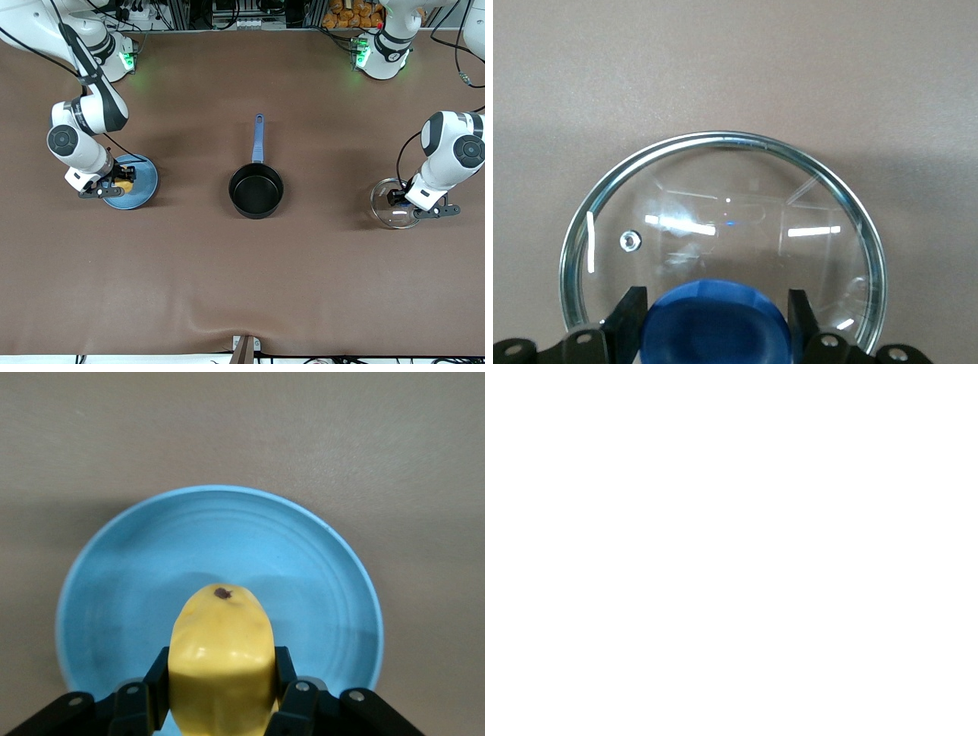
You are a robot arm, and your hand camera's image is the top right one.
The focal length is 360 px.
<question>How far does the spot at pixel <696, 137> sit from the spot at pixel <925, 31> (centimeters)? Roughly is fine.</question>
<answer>Close to 14 cm.</answer>
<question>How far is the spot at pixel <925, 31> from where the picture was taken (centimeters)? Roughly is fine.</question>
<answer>Roughly 19 cm from the viewpoint.</answer>
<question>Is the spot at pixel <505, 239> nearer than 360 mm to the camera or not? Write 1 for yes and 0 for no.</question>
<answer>1</answer>
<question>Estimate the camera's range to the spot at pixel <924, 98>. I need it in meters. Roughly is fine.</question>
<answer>It's 0.20 m away.</answer>
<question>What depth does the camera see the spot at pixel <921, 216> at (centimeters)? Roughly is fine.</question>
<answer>Looks like 21 cm.</answer>
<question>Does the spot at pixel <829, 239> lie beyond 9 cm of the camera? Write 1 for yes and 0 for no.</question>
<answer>1</answer>
